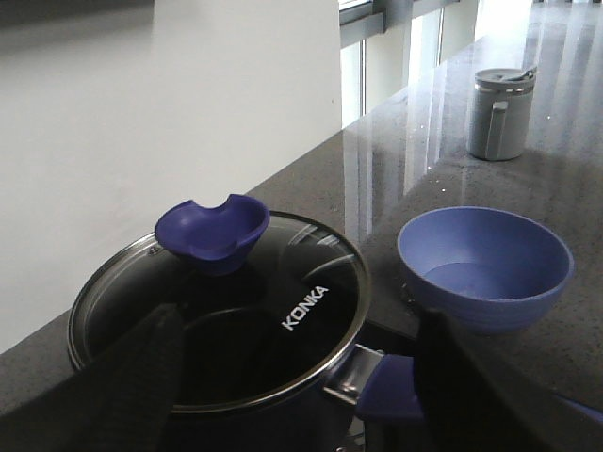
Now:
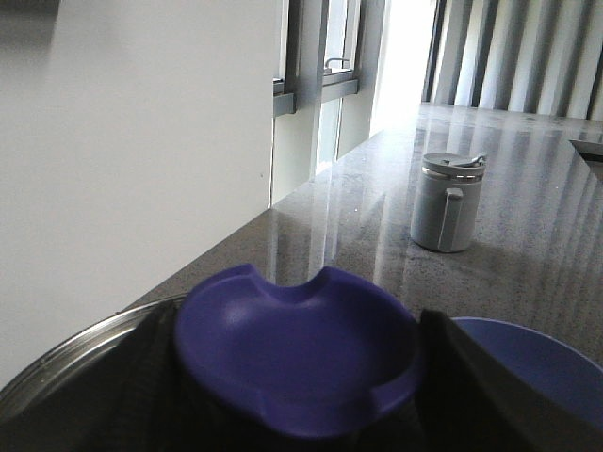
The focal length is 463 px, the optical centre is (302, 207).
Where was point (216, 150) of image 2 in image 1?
[286, 83]
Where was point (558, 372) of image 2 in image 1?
[535, 246]
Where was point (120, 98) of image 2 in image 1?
[204, 53]
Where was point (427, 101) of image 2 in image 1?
[540, 1]
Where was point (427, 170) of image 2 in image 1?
[478, 87]
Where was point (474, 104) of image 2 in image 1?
[595, 1]
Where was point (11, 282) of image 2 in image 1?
[148, 187]
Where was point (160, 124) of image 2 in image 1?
[237, 69]
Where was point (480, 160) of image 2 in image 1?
[529, 73]
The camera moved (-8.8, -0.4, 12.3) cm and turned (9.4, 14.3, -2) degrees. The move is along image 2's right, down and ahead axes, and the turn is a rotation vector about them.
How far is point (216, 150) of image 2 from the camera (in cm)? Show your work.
Match in image 1: (286, 83)
Lens distortion: small
Without the rotation = (286, 83) rotated by (-9.4, -14.3, 2) degrees = (172, 156)
Disparity in x = 172 - 216 = -44 px
Pixels from centre = 172 - 302 = -130 px
Depth = (focal length · move right - pixels from centre · move ahead) / disparity = (463 · (-8.8) - (-130) · 12.3) / (-44) = (-4074.4 - (-1599)) / (-44) = -2475.4 / (-44) = 56.3 cm
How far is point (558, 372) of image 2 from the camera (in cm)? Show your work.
Match in image 1: (535, 246)
Lens distortion: small
Without the rotation = (535, 246) rotated by (-9.4, -14.3, 2) degrees = (405, 324)
Disparity in x = 405 - 558 = -153 px
Pixels from centre = 405 - 302 = 103 px
Depth = (focal length · move right - pixels from centre · move ahead) / disparity = (463 · (-8.8) - 103 · 12.3) / (-153) = (-4074.4 - 1266.9) / (-153) = -5341.3 / (-153) = 34.9 cm
